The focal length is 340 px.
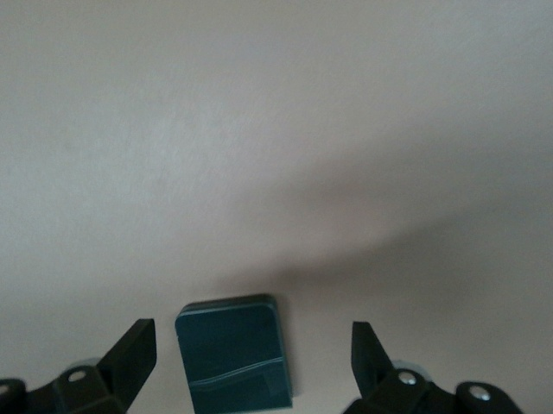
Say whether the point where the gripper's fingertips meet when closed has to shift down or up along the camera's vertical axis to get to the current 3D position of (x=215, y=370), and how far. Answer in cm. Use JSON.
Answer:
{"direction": "down", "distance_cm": 5.6}

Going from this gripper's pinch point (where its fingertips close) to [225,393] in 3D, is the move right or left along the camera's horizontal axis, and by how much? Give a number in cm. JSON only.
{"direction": "left", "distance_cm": 2.8}

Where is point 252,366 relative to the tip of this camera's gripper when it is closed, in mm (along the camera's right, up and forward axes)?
(-8, -53, 72)

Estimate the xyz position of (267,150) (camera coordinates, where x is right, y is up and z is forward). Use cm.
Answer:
(-0.8, 3.9, 22.8)

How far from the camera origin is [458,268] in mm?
234

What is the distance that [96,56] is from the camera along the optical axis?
0.737ft

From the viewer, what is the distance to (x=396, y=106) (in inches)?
8.67

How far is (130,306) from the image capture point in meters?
0.249

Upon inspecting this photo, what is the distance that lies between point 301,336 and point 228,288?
65 millimetres

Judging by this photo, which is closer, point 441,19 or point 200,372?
point 441,19

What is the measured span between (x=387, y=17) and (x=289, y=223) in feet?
0.488

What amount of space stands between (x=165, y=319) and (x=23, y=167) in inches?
5.90

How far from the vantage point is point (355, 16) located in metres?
0.214

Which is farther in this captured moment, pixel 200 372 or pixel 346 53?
pixel 200 372

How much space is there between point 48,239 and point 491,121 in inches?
12.64

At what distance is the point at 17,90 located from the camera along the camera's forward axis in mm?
230

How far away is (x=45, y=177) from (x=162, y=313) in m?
0.130

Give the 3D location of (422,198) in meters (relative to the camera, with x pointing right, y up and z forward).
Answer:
(0.099, 0.007, 0.228)

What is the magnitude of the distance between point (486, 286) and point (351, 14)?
20.8 centimetres

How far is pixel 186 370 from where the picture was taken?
0.238 meters

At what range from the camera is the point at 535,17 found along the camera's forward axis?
0.685ft

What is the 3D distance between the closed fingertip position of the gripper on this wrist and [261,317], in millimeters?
68

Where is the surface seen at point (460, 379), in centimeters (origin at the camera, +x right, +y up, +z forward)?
(13.5, -12.7, 24.5)

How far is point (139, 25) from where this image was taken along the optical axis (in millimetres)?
220
